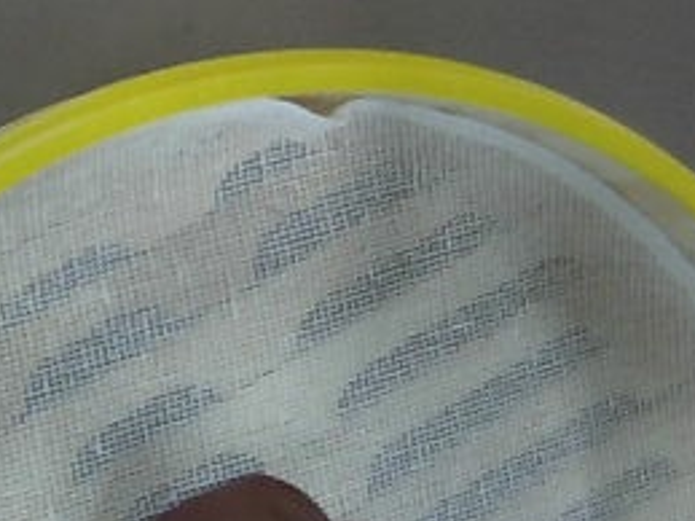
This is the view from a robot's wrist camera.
(1) Which is farther from the spot the photo was taken from, the point at [583, 412] or the point at [288, 79]?
(A) the point at [583, 412]
(B) the point at [288, 79]
Solution: A
(2) Which is farther from the spot the photo was taken from, the point at [143, 224] or the point at [401, 4]?
(A) the point at [401, 4]
(B) the point at [143, 224]
Solution: A
(3) Depth to the point at [52, 124], please.
(A) 21.6 in
(B) 12.8 in
(C) 7.6 in
(D) 4.5 in
Solution: C
(4) What is the depth value of the point at [38, 471]?
(A) 8.7 in
(B) 3.9 in
(C) 19.1 in
(D) 1.8 in
Solution: A
(5) how far away is the point at [52, 124] from the point at [516, 108]
(A) 5.9 in
(B) 3.1 in
(C) 11.3 in
Solution: B
(6) Depth to the point at [516, 108], please.
(A) 8.5 in
(B) 13.2 in
(C) 5.4 in
Solution: A
(7) how far between the point at [288, 79] and the point at [38, 471]
(A) 10.4 in
(B) 5.9 in
(C) 18.6 in
(D) 3.3 in
Solution: D
